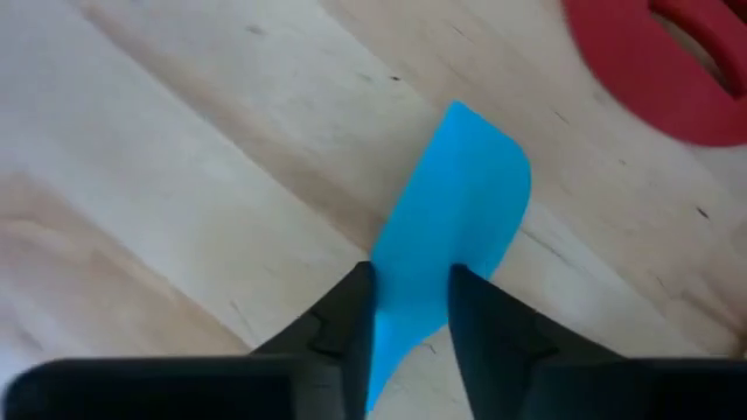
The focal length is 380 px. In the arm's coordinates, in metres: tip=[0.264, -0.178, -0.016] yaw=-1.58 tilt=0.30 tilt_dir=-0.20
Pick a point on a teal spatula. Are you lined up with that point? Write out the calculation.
Teal spatula: pixel (449, 228)
Spot straight below the gripper: (411, 279)
Gap right in the picture ≈ 0.010 m
Gap up in the picture ≈ 0.016 m
Picture right, in the arm's axes = (cos(yaw), sin(yaw)) = (cos(-1.58), sin(-1.58)) = (-0.009, -1.000)
Picture up, in the arm's axes = (-sin(yaw), cos(yaw)) = (1.000, -0.009)
Move = gap right × picture right + gap up × picture up = 0.010 × (-0.009, -1.000) + 0.016 × (1.000, -0.009) = (0.016, -0.010) m
New position = tip + move = (0.264, -0.178) + (0.016, -0.010) = (0.280, -0.188) m
Distance to move = √(0.016² + (-0.010)²) = 0.019 m
Lined up (within 0.02 m)? 0.019 < 0.02, so yes
